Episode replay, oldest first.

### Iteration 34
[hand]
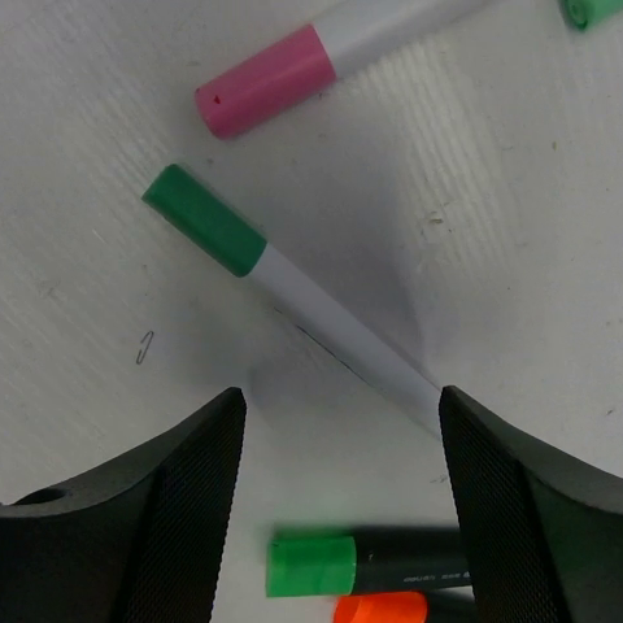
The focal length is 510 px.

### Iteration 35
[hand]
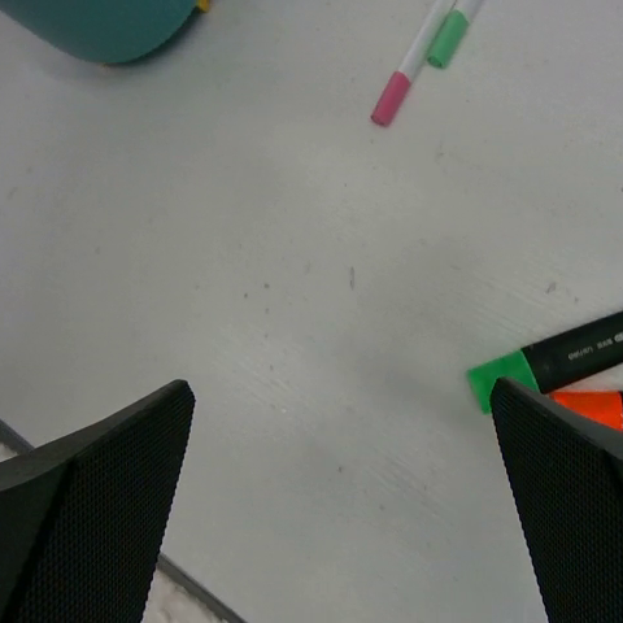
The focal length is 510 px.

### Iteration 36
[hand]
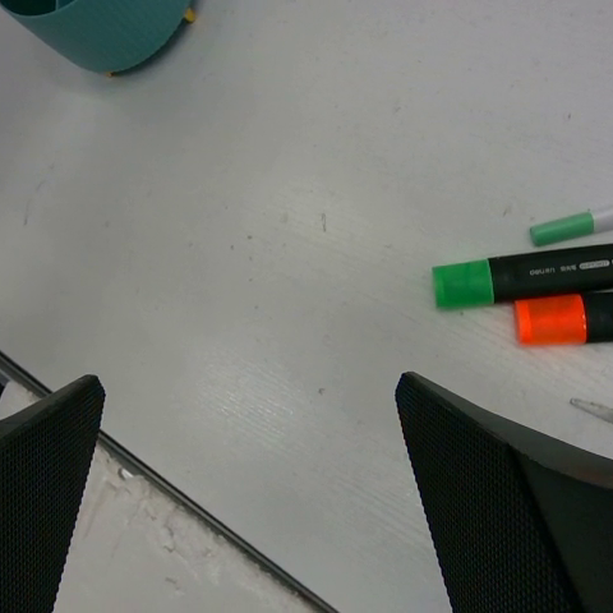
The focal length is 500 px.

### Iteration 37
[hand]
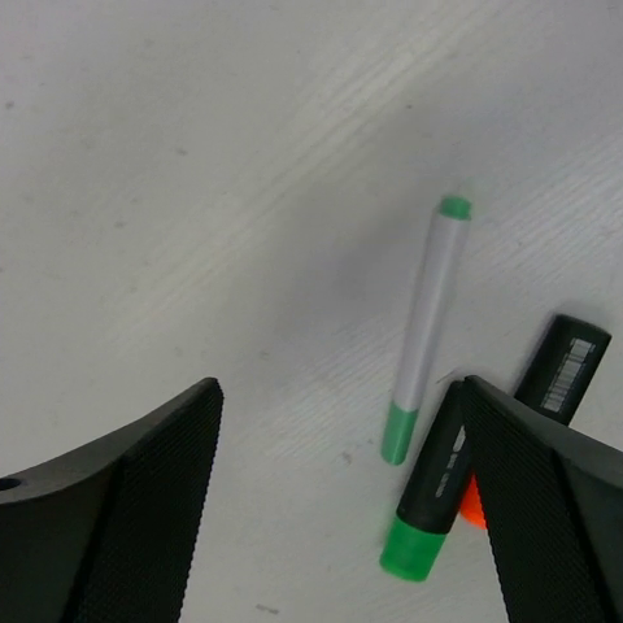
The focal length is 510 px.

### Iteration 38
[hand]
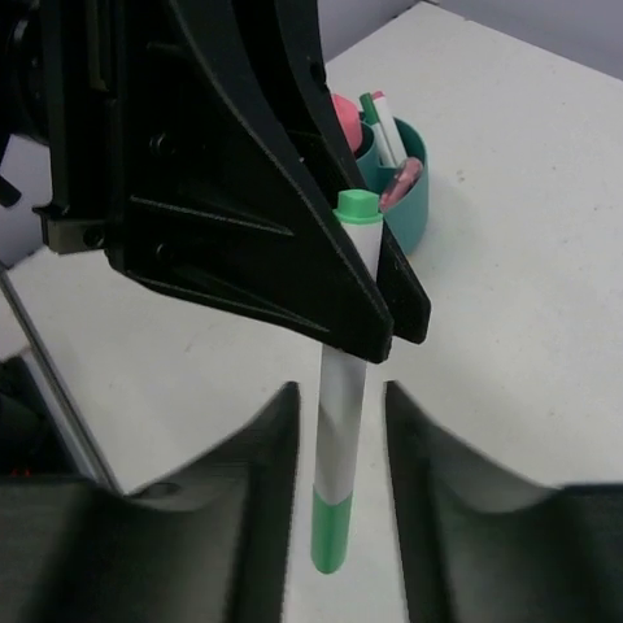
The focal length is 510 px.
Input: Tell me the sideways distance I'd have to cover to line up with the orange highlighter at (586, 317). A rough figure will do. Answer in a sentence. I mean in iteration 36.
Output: The TCP must translate sideways to align with the orange highlighter at (586, 317), by 0.18 meters to the right.
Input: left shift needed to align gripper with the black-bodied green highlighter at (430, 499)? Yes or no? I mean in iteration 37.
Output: No
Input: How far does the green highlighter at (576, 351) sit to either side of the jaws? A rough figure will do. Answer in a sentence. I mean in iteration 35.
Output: In the left-right direction, the green highlighter at (576, 351) is displaced from the claw by 0.12 meters to the right.
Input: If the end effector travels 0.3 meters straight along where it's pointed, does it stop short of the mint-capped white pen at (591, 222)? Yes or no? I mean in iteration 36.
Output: No
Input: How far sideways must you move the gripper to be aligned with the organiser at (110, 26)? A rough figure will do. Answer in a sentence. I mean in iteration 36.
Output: With respect to the gripper tips, the lateral displacement of the organiser at (110, 26) is 0.11 meters to the left.
